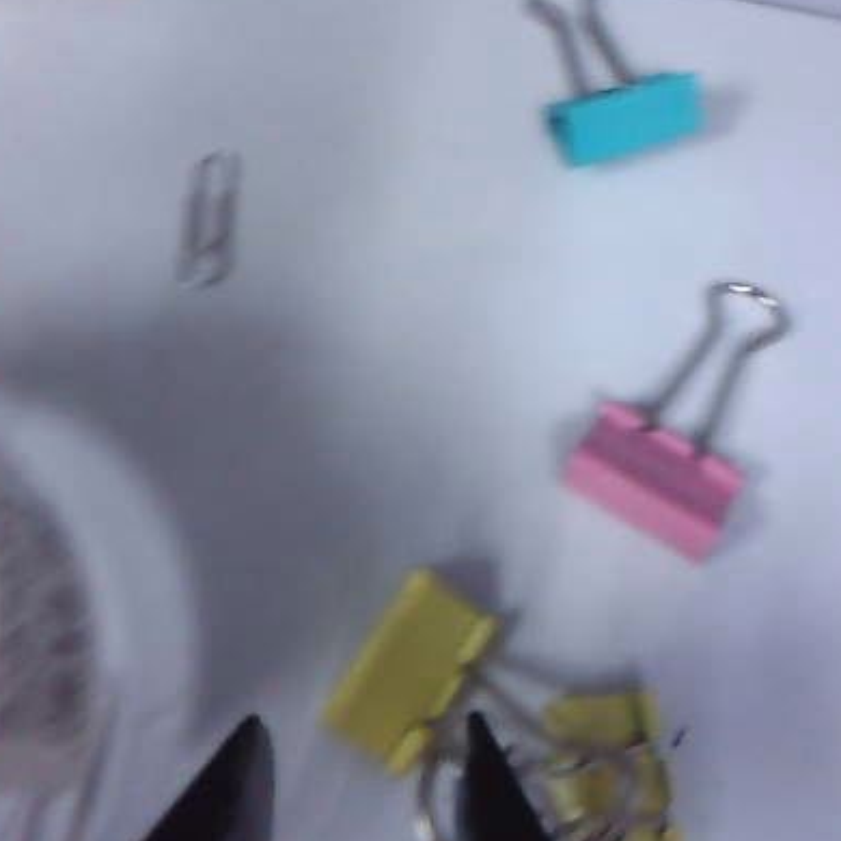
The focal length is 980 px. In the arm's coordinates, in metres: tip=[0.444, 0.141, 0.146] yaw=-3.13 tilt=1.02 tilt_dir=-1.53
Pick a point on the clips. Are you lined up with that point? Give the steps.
Clips: pixel (412, 669)
Going straight down, the gripper lands at: (422, 769)
Offset right in the image ≈ -0.002 m
Offset up in the image ≈ 0.013 m
Image right, in the arm's axes = (cos(yaw), sin(yaw)) = (cos(-3.13), sin(-3.13)) = (-1.000, -0.012)
Image up, in the arm's axes = (-sin(yaw), cos(yaw)) = (0.012, -1.000)
Move = offset right × image right + offset up × image up = -0.002 × (-1.000, -0.012) + 0.013 × (0.012, -1.000) = (0.002, -0.013) m
New position = tip + move = (0.444, 0.141) + (0.002, -0.013) = (0.446, 0.128) m
Length of the move = √(0.002² + (-0.013)²) = 0.013 m
Lined up (within 0.02 m)? 0.013 < 0.02, so yes
